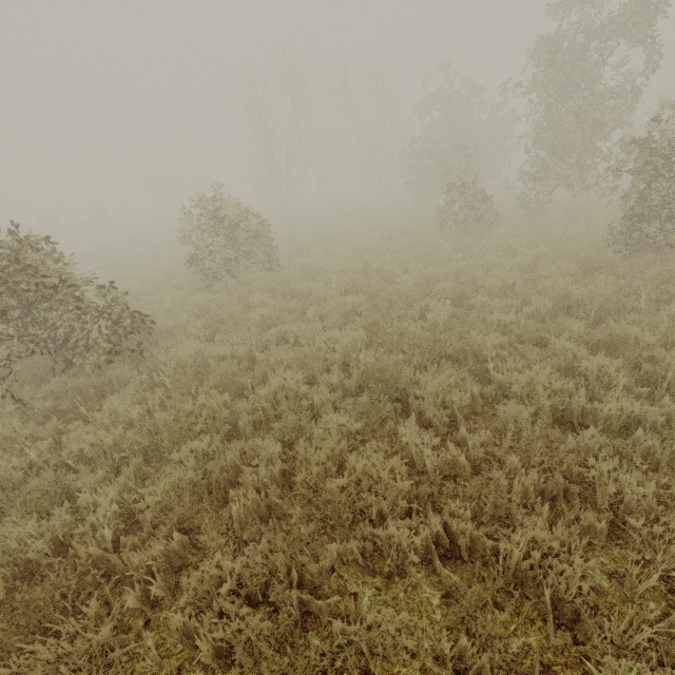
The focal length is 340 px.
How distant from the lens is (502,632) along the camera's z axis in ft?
7.70

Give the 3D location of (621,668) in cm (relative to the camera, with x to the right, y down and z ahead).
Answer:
(173, 201, 205)

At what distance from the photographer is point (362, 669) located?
2.27m

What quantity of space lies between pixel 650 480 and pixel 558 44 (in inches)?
567

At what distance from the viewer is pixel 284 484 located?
3725 mm

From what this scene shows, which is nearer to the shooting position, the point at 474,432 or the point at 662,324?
the point at 474,432

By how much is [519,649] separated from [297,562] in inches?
62.6

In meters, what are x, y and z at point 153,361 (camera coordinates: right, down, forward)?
(-3.38, 0.44, 6.20)

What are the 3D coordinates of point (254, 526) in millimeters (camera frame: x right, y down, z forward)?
(-736, 1683, 3000)

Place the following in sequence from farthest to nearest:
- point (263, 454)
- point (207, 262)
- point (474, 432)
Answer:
point (207, 262) > point (474, 432) > point (263, 454)

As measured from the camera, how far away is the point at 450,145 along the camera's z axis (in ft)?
69.3

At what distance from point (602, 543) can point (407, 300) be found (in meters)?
5.44

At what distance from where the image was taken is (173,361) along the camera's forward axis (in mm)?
5617

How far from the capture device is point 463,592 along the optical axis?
2.36m

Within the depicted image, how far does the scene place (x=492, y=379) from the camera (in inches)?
187

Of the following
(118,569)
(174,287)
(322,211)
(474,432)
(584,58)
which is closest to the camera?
(118,569)

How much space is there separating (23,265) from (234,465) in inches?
200

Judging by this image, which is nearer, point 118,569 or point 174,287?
point 118,569

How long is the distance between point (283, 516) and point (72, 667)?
1.71 m

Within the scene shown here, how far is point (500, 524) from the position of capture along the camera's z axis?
9.93ft

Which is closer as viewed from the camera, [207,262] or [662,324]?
[662,324]

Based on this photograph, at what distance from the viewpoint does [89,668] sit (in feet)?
7.59
